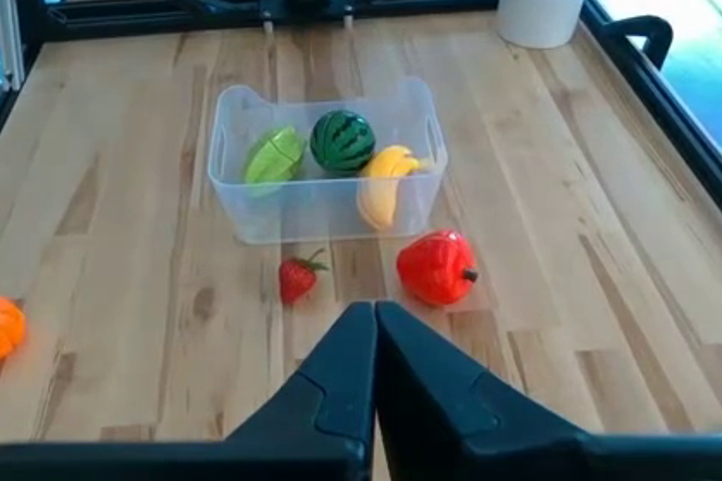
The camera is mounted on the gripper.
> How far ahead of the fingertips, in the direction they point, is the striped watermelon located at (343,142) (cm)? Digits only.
43.1
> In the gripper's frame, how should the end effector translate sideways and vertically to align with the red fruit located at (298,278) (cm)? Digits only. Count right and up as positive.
(-3.2, -14.2)
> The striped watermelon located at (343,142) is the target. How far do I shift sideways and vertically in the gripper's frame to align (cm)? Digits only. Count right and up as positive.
(0.7, -5.4)
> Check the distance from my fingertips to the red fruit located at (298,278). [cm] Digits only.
35.1
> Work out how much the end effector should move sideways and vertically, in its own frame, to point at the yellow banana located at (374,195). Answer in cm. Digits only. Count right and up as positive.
(3.1, -8.2)
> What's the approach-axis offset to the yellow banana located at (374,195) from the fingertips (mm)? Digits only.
352
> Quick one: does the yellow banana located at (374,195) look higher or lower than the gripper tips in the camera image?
higher
